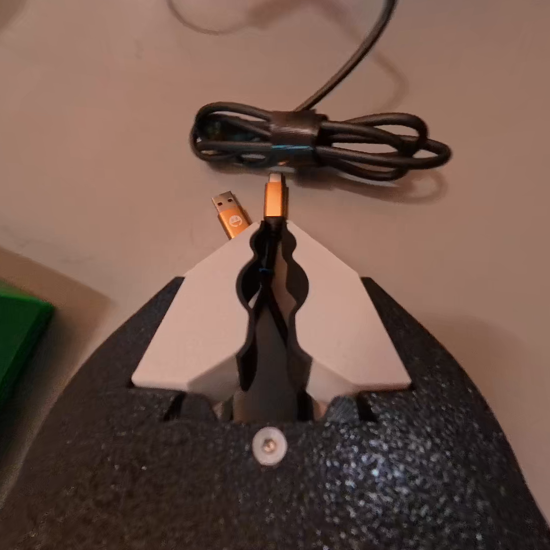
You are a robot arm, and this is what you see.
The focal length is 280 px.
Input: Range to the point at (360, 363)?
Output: 7 cm
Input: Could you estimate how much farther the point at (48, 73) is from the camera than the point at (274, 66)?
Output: 3 cm
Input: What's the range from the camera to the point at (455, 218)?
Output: 14 cm
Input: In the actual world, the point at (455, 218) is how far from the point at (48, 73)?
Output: 30 cm
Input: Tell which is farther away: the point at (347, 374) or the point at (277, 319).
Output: the point at (277, 319)
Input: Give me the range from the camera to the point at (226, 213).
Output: 15 cm
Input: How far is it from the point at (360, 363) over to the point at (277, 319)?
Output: 8 cm
